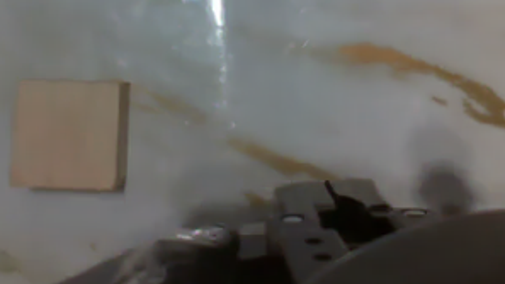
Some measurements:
[INFO] true width of the block seen at (70,126): 0.06 metres
[INFO] measured depth of the block seen at (70,126): 0.39 metres
